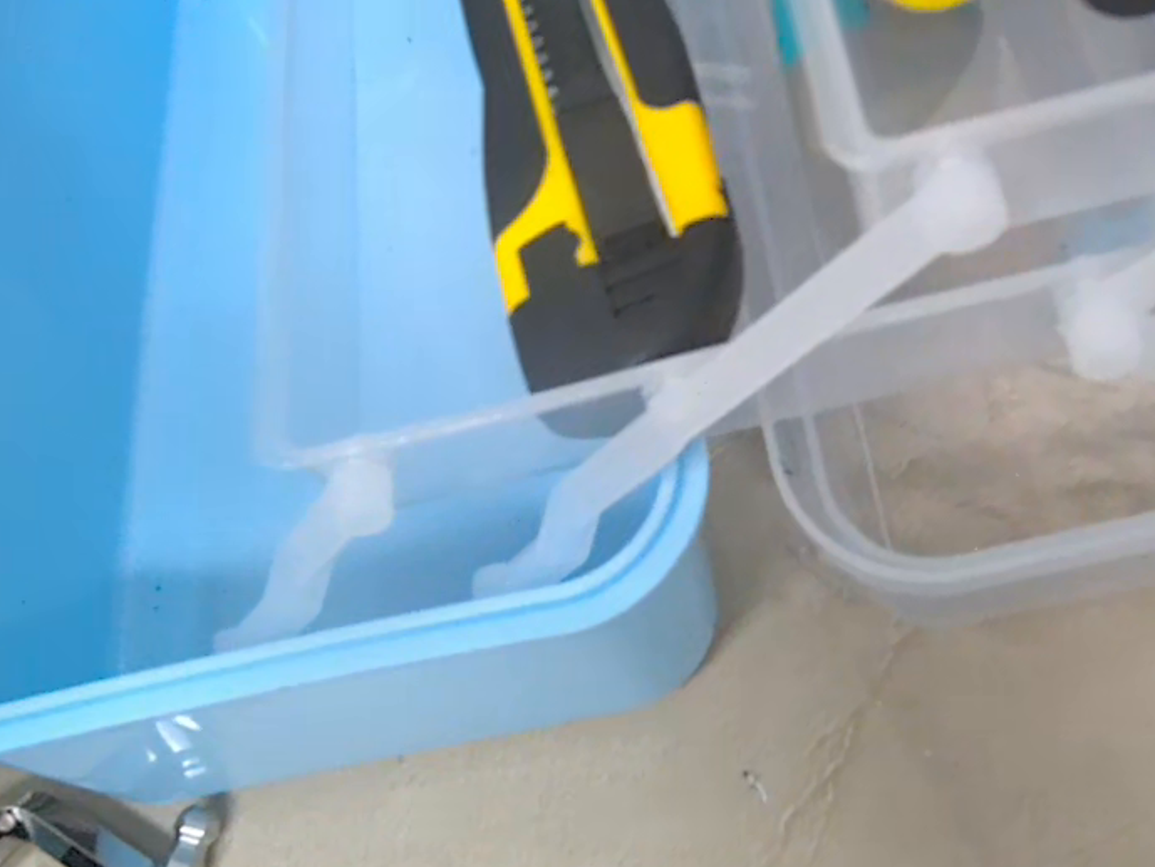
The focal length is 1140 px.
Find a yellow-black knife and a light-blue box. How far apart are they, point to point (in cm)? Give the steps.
Yellow-black knife: at (589, 111), depth ≈ 18.6 cm
Light-blue box: at (47, 232), depth ≈ 27.4 cm
Offset in the image plane ≈ 13.7 cm
Depth offset = 27.4 - 18.6 = 8.8 cm
Distance = √(offset in the image plane² + depth offset²) = √(13.7² + 8.8²) = 16.3 cm
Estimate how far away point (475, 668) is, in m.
0.19
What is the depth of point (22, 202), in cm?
26.6
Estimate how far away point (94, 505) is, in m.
0.27
